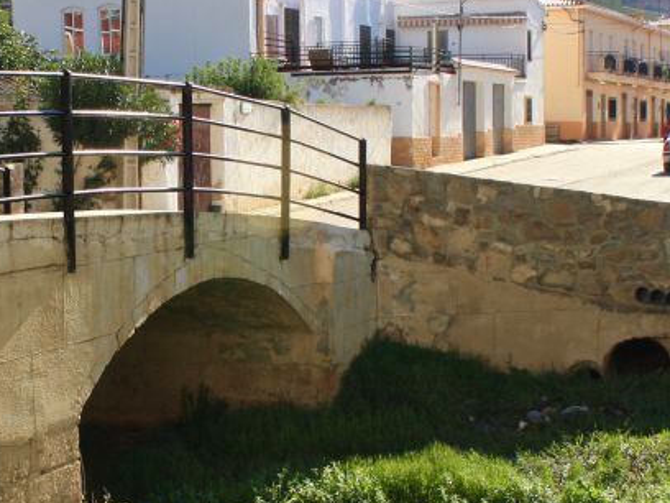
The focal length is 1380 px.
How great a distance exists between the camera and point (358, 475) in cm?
1184

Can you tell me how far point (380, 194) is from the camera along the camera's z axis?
15416mm

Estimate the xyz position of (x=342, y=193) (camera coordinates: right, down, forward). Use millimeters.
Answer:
(122, -1116, 26682)

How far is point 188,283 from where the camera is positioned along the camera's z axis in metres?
11.3

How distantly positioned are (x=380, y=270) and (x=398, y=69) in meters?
22.1

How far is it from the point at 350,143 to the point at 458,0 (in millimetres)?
21207

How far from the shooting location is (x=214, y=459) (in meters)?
13.2

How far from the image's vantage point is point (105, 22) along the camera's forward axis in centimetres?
3603

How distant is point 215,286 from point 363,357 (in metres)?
2.50

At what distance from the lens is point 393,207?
1539 cm

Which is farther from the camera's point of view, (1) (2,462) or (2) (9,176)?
(2) (9,176)

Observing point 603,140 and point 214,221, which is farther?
point 603,140

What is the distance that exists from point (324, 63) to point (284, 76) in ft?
7.99

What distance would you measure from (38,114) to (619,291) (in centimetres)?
843

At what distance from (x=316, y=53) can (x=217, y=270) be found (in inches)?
1065

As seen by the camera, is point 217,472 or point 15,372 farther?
point 217,472

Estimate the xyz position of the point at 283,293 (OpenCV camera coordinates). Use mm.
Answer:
(-498, 399, 13218)

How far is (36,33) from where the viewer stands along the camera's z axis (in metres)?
37.2

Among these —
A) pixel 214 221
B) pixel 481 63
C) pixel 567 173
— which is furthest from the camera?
pixel 481 63

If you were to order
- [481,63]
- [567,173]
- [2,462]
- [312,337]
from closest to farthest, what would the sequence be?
[2,462]
[312,337]
[567,173]
[481,63]

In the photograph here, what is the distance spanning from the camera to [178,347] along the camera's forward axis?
14.6 meters

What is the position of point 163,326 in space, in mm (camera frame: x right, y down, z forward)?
(-1810, 789, 14505)

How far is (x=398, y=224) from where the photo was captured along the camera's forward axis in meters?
15.4
